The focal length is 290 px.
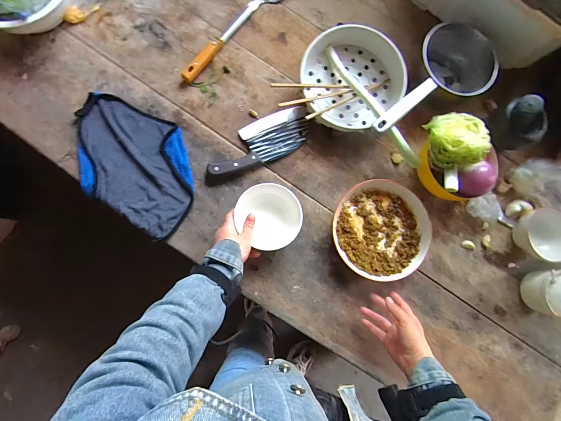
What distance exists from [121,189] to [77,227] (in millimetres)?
1030

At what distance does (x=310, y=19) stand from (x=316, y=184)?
1.319 feet

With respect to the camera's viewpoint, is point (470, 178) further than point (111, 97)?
No

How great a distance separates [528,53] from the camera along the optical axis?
629 mm

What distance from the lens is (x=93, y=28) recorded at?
646 millimetres

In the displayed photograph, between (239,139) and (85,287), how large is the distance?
4.234ft

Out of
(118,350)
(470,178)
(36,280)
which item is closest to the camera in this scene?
(118,350)

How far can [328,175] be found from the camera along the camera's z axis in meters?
0.642

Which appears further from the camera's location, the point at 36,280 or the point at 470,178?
the point at 36,280

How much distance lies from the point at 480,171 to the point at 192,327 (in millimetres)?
564

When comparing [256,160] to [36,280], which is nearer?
[256,160]

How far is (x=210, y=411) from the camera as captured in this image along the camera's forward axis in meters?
0.208

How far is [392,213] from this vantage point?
2.063 ft

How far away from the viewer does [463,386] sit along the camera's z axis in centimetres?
61.2

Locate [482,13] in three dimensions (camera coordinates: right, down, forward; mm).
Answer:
(436, -425, 630)

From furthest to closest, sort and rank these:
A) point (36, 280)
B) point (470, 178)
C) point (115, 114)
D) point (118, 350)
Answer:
point (36, 280)
point (115, 114)
point (470, 178)
point (118, 350)

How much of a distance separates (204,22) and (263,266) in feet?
1.852

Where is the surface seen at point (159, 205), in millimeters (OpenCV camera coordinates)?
(-250, -10, 605)

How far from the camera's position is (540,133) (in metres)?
0.584

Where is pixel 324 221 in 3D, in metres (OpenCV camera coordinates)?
(0.096, 0.023, 0.629)

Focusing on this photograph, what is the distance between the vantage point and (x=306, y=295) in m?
0.607

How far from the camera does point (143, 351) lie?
0.324 meters

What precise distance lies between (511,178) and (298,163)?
1.606ft
